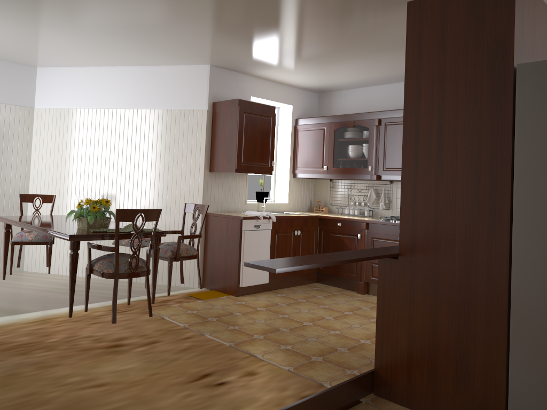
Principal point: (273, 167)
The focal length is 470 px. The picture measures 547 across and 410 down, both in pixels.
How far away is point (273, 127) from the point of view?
208 inches

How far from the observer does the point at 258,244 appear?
495cm

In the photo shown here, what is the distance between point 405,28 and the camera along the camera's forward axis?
12.4ft

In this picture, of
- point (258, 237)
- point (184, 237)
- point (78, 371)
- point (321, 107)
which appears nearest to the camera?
point (78, 371)

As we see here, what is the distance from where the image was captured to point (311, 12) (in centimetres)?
353

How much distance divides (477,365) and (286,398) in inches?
39.3

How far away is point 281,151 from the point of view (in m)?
6.26

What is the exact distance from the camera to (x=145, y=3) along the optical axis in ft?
11.5

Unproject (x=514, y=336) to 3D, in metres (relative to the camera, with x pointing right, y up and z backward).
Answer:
(1.09, -0.77, -2.14)

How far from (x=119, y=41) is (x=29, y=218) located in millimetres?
1817

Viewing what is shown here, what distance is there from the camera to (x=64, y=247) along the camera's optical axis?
18.0ft

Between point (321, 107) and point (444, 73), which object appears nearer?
point (444, 73)

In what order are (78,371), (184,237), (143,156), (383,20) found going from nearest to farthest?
1. (78,371)
2. (383,20)
3. (184,237)
4. (143,156)

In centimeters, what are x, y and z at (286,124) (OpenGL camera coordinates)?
(17, 56, -625)

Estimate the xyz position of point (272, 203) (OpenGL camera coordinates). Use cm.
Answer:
(-2, -45, -595)

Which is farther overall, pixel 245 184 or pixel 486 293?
pixel 245 184

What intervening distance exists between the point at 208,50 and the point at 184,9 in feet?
3.60

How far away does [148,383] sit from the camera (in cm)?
265

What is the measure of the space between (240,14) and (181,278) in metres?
2.39

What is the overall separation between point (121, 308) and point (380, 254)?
105 inches

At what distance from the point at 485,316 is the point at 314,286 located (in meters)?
3.30

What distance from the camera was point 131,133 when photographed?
17.7 ft

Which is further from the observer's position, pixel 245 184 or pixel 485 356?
pixel 245 184
